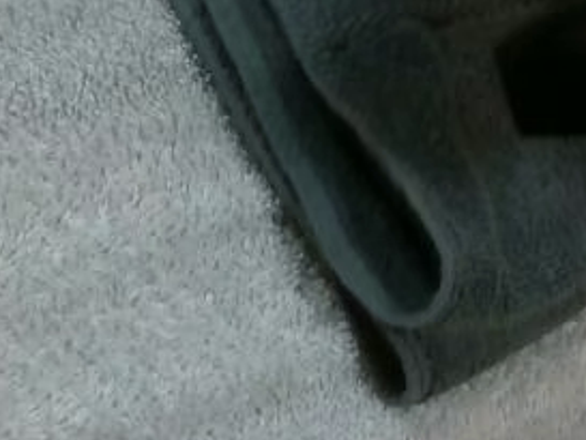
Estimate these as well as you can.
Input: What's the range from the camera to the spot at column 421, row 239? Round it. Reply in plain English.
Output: The z-distance from the camera to the spot at column 421, row 239 is 32 cm.
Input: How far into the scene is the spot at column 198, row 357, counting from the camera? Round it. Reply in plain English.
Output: Along the camera's viewing axis, the spot at column 198, row 357 is 30 cm out.
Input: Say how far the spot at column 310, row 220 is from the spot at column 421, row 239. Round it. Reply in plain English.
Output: distance from the spot at column 310, row 220 to the spot at column 421, row 239 is roughly 3 cm
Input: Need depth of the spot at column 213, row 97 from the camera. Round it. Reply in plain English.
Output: Seen from the camera, the spot at column 213, row 97 lies at a depth of 32 cm.
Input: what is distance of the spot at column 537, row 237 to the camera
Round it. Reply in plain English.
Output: In this image, the depth of the spot at column 537, row 237 is roughly 32 cm.
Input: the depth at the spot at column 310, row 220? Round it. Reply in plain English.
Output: The estimated depth of the spot at column 310, row 220 from the camera is 32 cm.
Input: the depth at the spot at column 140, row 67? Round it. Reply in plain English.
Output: The range from the camera to the spot at column 140, row 67 is 32 cm.
